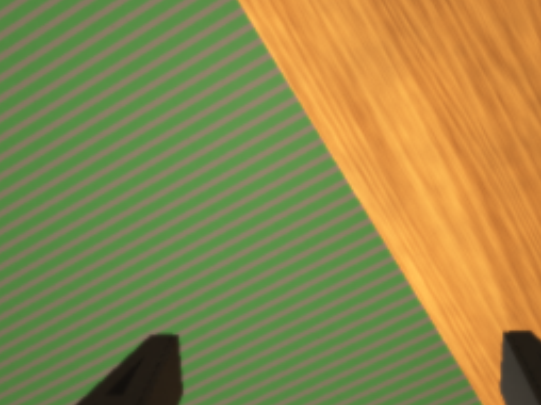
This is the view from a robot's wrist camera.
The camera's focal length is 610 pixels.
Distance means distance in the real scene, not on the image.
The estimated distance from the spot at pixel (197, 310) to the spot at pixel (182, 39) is 1.9 feet.
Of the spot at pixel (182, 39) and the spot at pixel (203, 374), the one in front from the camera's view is the spot at pixel (182, 39).
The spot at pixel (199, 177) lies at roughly 4.0 feet from the camera.
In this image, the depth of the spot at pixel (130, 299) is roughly 4.4 feet.
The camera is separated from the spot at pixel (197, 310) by 4.4 feet.
